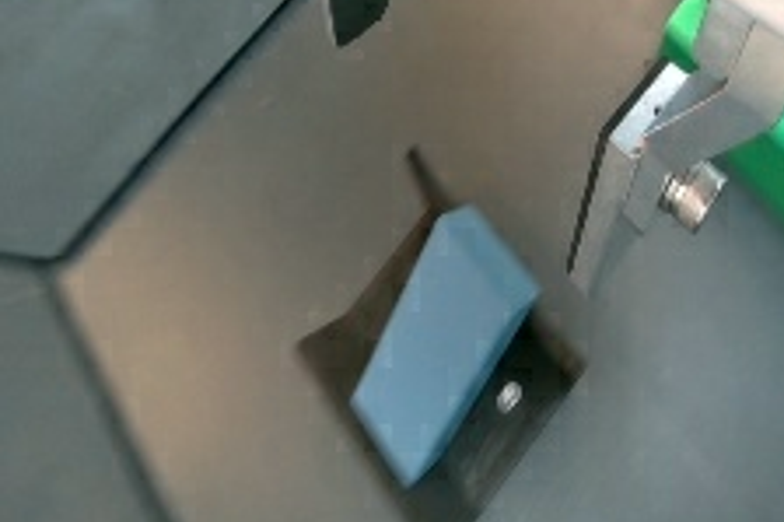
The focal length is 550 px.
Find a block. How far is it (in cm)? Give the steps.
Pixel: (463, 299)
Edges: (391, 322), (491, 372)
Size in the image = √((491 - 391)² + (372 - 322)²) = 112 px
Real size ≈ 5.5 cm
Distance = focal length · real size / size in the image = 550 · 5.5 / 112 = 27.0 cm
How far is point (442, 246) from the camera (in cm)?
25.7
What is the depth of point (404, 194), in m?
0.360
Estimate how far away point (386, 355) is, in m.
0.285
